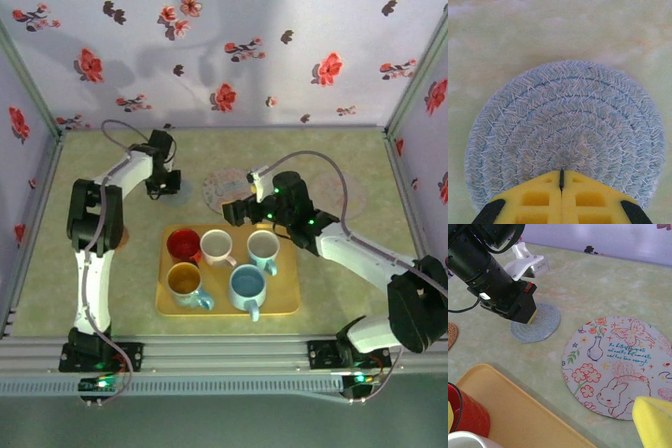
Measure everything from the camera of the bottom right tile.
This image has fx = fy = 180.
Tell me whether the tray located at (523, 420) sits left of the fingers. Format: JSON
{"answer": true}
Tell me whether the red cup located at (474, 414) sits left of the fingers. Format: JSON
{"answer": true}
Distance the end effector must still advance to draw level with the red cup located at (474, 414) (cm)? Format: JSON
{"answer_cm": 9.9}
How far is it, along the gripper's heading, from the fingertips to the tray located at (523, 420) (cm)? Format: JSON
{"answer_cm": 12.1}
